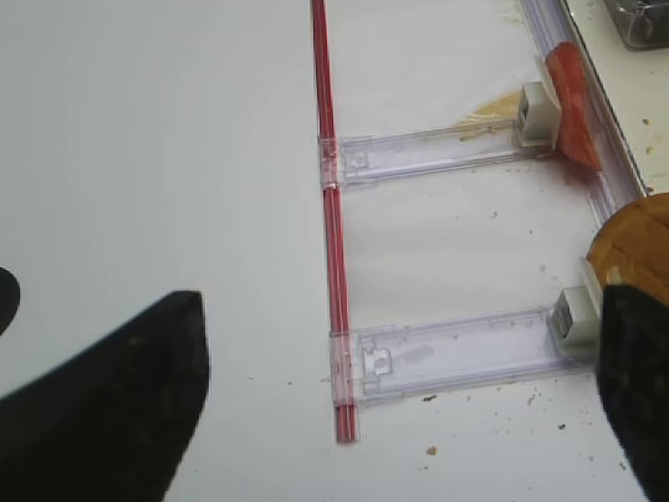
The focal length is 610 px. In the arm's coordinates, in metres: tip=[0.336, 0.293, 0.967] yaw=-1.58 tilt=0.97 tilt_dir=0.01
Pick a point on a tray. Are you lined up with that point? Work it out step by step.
Tray: at (648, 88)
Going straight down, the gripper lands at: (414, 483)
Error right in the image ≈ 0.148 m
Error up in the image ≈ 0.214 m
Image right, in the arm's axes = (cos(yaw), sin(yaw)) = (cos(-1.58), sin(-1.58)) = (-0.009, -1.000)
Image up, in the arm's axes = (-sin(yaw), cos(yaw)) = (1.000, -0.009)
Move = error right × image right + error up × image up = 0.148 × (-0.009, -1.000) + 0.214 × (1.000, -0.009) = (0.213, -0.150) m
Target = tip + move = (0.336, 0.293) + (0.213, -0.150) = (0.549, 0.143) m
Distance to move = √(0.213² + (-0.150)²) = 0.261 m
Lined up (within 0.02 m)? 0.261 ≥ 0.02, so no
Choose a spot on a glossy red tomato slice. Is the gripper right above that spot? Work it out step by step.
Glossy red tomato slice: at (565, 63)
Going straight down, the gripper lands at: (414, 483)
Error right in the image ≈ 0.088 m
Error up in the image ≈ 0.202 m
Image right, in the arm's axes = (cos(yaw), sin(yaw)) = (cos(-1.58), sin(-1.58)) = (-0.009, -1.000)
Image up, in the arm's axes = (-sin(yaw), cos(yaw)) = (1.000, -0.009)
Move = error right × image right + error up × image up = 0.088 × (-0.009, -1.000) + 0.202 × (1.000, -0.009) = (0.201, -0.090) m
Target = tip + move = (0.336, 0.293) + (0.201, -0.090) = (0.537, 0.203) m
Distance to move = √(0.201² + (-0.090)²) = 0.220 m
Lined up (within 0.02 m)? 0.220 ≥ 0.02, so no
